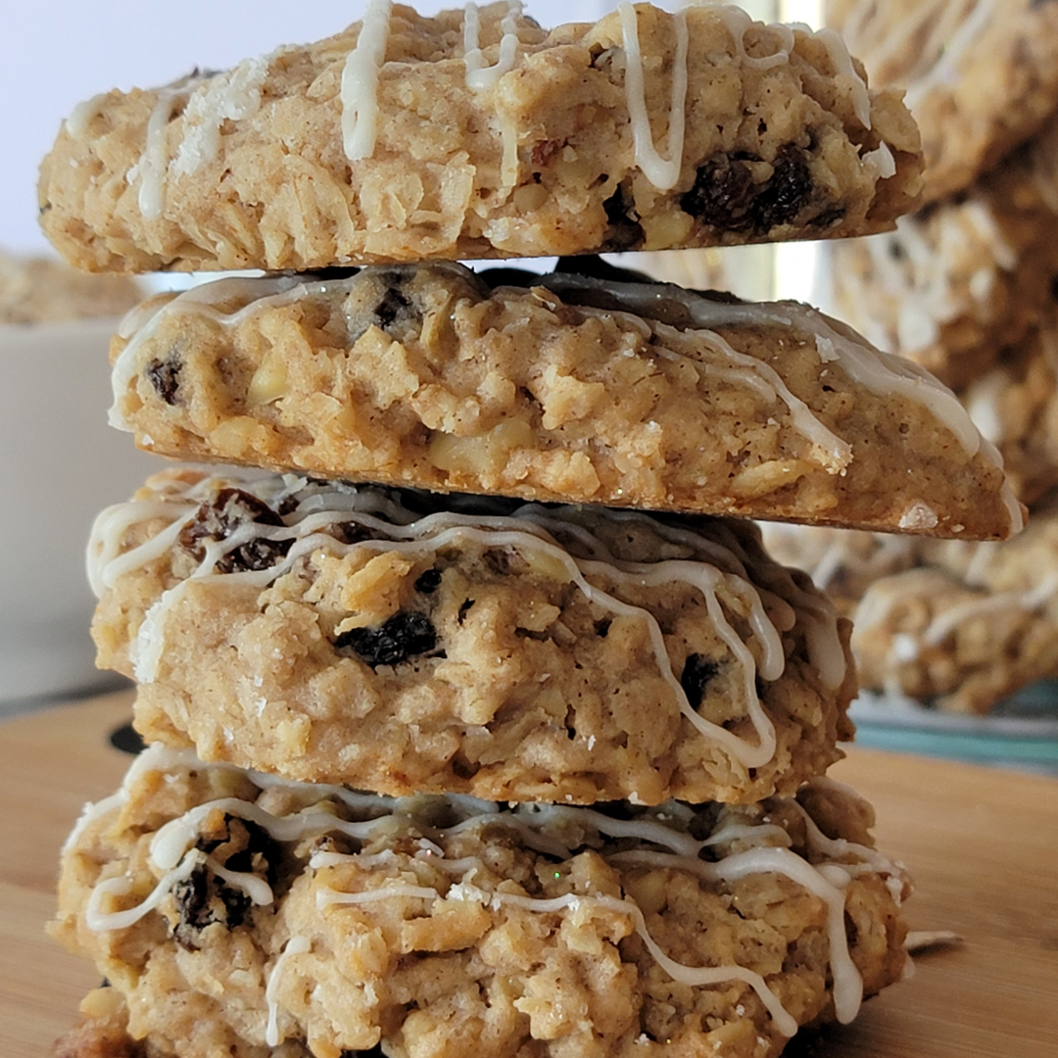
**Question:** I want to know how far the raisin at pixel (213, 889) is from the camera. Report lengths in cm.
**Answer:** Seen from the camera, the raisin at pixel (213, 889) lies at a depth of 18 centimetres.

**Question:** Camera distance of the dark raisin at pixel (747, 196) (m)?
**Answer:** Relative to the camera, the dark raisin at pixel (747, 196) sits at a depth of 0.16 metres.

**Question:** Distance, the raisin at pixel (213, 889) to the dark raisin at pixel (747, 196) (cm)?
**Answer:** From the raisin at pixel (213, 889) to the dark raisin at pixel (747, 196) it is 8 centimetres.

